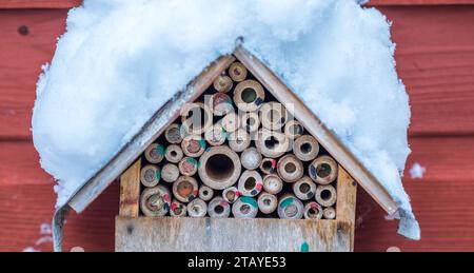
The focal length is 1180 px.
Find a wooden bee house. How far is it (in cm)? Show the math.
Position in the image: (234, 173)
Endpoints: (85, 182), (363, 167)
Apparent span = √((363 - 85)² + (182 - 167)²) = 278 px
True span ≈ 20.5 cm
Depth = focal length · true span / apparent span = 1180 · 20.5 / 278 = 87.0 cm
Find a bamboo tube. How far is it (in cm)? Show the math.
Position in the image: (219, 168)
Endpoints: (206, 184), (231, 150)
Apparent span = √((231 - 206)² + (184 - 150)²) = 42 px
True span ≈ 3.2 cm
Depth = focal length · true span / apparent span = 1180 · 3.2 / 42 = 89.9 cm
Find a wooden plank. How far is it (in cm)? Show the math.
Position in the image: (228, 235)
Endpoints: (116, 233), (348, 235)
Apparent span = √((348 - 116)² + (235 - 233)²) = 232 px
True span ≈ 17.1 cm
Depth = focal length · true span / apparent span = 1180 · 17.1 / 232 = 87.0 cm
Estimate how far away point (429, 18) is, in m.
0.955
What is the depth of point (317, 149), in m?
0.864
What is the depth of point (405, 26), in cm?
95.5
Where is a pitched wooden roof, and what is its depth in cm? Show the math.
Position in the image: (192, 94)
Endpoints: (84, 182), (331, 132)
Apparent span = √((331 - 84)² + (182 - 132)²) = 252 px
True span ≈ 17.9 cm
Depth = focal length · true span / apparent span = 1180 · 17.9 / 252 = 83.8 cm
